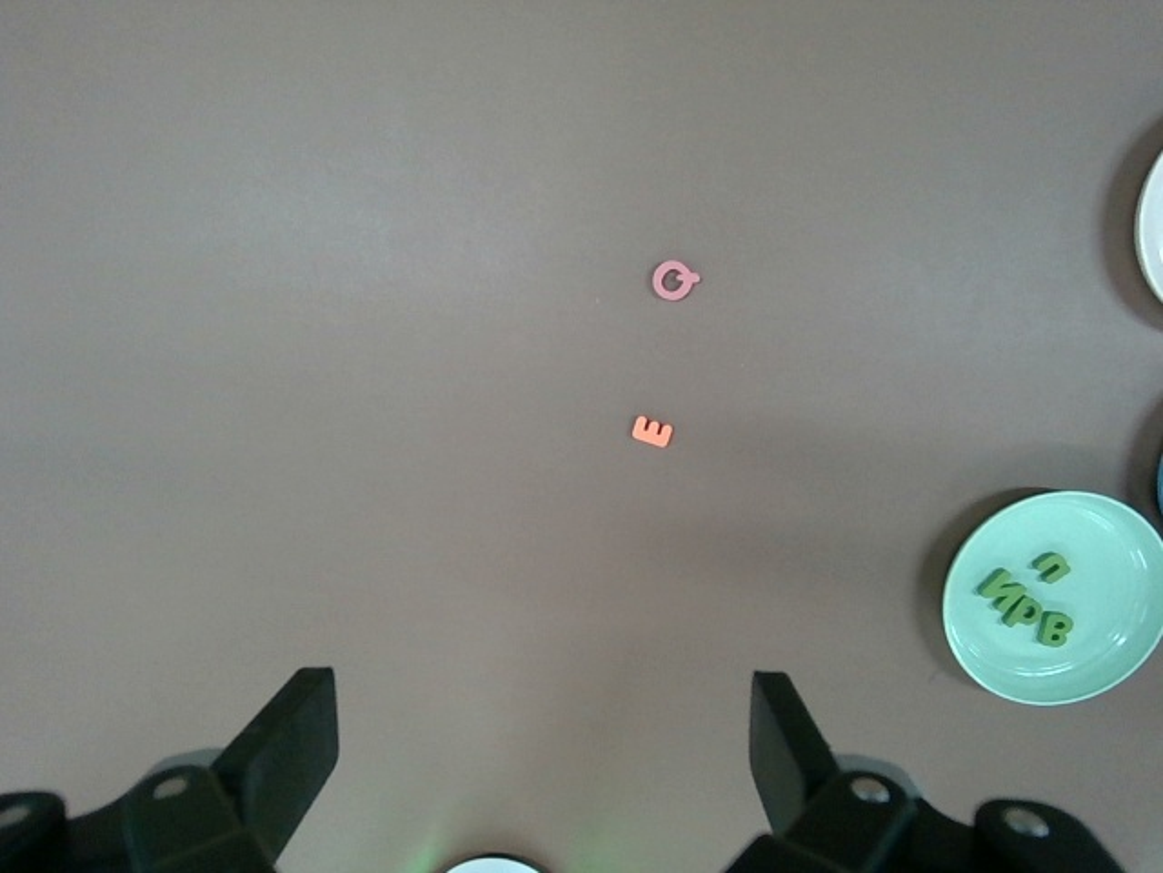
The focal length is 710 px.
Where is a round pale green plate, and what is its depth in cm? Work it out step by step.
Position in the image: (1113, 586)
Endpoints: (1053, 493), (1053, 704)
Span in pixels = 704 − 493 = 211 px
Actual span ≈ 19.6 cm
Distance from the camera = focal length × actual span / span in pixels = 710 × 19.6 / 211 = 66.0 cm
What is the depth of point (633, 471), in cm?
63.0
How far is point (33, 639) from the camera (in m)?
0.67
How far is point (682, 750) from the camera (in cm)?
67.5
